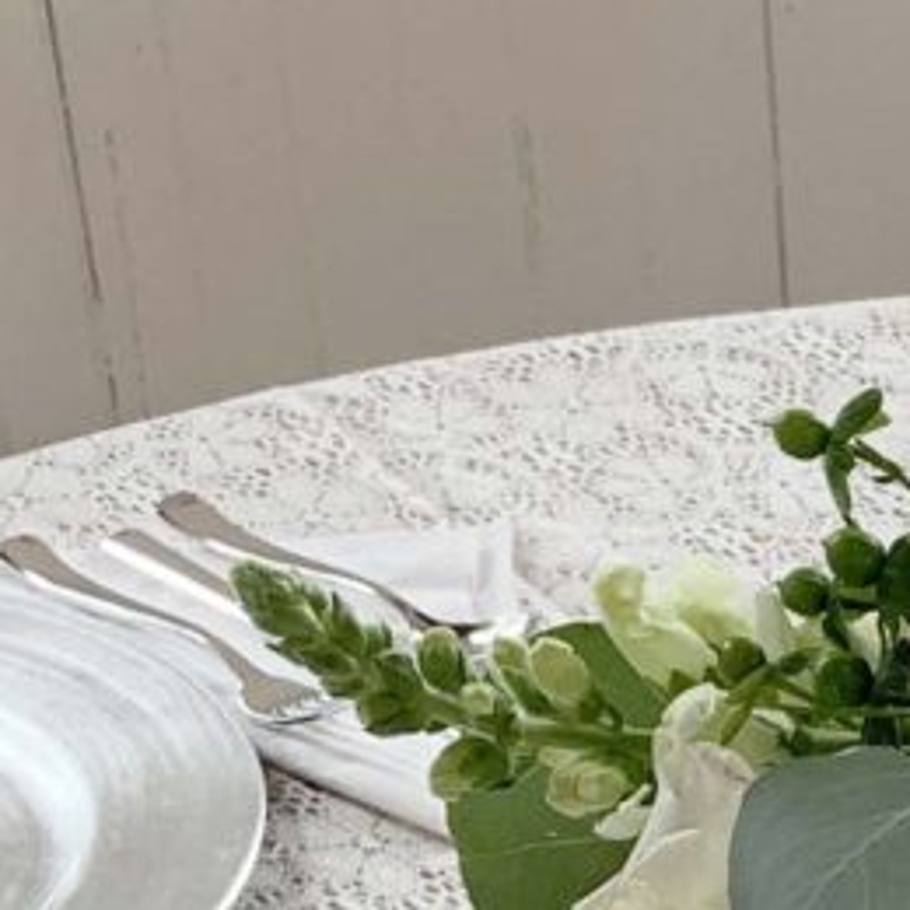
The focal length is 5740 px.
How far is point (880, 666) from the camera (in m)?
1.108
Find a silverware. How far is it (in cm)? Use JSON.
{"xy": [162, 617], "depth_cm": 166.6}
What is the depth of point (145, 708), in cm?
161.2
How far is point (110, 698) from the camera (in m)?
1.617
